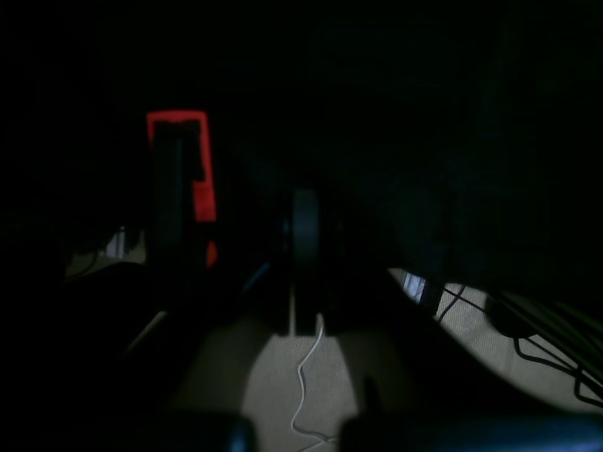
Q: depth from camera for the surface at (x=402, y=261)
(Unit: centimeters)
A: 19.2 cm
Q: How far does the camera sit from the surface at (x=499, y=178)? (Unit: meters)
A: 0.181 m
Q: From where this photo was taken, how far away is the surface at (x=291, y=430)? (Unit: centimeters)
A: 119.8 cm
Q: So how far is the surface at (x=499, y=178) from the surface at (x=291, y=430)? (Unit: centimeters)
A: 127.1 cm
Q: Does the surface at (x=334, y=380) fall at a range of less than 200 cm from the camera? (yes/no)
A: Yes
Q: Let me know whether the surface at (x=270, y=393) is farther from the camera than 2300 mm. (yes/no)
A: No
